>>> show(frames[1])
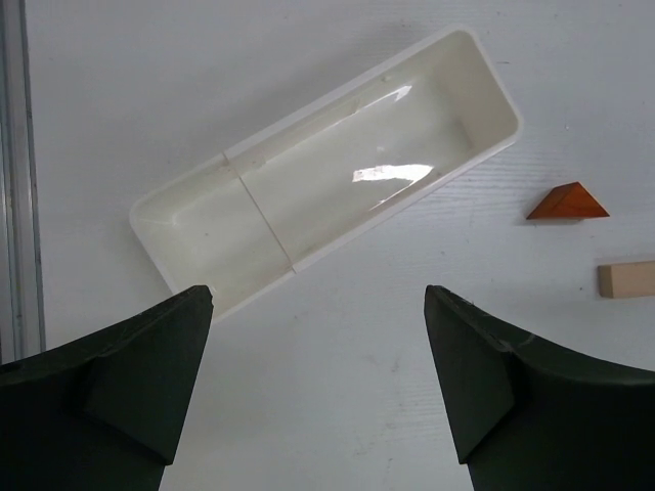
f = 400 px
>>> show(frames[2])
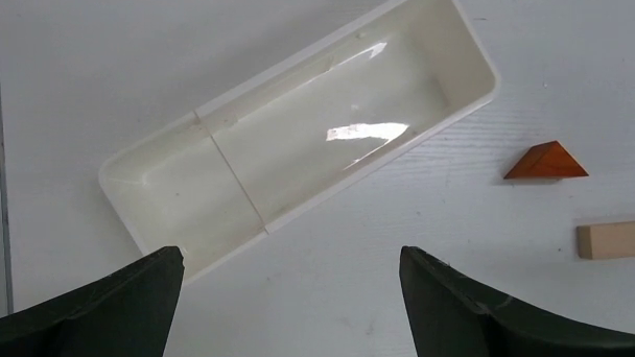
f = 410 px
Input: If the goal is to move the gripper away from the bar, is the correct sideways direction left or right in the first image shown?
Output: left
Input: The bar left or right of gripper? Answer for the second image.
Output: right
